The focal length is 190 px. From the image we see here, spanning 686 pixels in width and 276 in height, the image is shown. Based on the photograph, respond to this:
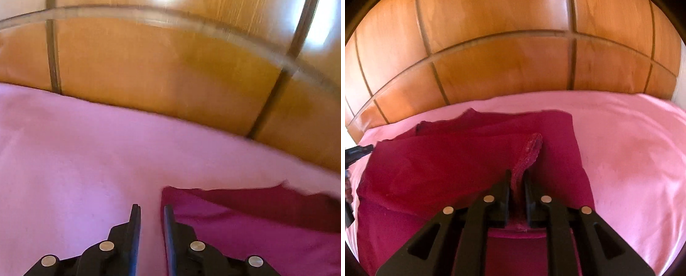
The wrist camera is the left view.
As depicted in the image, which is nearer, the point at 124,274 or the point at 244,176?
the point at 124,274

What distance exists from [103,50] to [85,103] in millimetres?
93

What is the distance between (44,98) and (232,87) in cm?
32.2

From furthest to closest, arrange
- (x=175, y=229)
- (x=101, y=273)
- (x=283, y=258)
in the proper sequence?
1. (x=283, y=258)
2. (x=175, y=229)
3. (x=101, y=273)

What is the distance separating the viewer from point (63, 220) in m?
0.138

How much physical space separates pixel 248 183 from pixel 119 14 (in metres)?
0.295

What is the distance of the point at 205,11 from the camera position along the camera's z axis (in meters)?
0.217

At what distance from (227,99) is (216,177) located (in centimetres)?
14.8

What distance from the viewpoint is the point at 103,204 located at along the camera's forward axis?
16.2 centimetres

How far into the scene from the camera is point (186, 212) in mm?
160

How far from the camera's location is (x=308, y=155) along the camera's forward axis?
360mm

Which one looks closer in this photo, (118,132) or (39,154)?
(39,154)

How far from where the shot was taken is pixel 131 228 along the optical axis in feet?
0.286

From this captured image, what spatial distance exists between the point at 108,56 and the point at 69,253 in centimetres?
27.4

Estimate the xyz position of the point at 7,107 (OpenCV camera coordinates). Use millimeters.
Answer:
(-278, -66, 235)

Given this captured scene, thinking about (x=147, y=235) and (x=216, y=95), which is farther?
(x=216, y=95)

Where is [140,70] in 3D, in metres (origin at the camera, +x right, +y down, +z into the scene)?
(-0.045, -0.110, 0.288)

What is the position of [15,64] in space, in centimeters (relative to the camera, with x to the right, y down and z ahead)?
(-29.5, -16.0, 25.9)

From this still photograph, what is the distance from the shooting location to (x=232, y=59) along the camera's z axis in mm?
264

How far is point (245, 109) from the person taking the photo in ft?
1.045

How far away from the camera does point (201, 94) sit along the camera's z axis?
31.1cm

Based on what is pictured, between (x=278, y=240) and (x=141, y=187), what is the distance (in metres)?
0.151

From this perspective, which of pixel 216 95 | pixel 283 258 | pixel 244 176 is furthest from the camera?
pixel 216 95
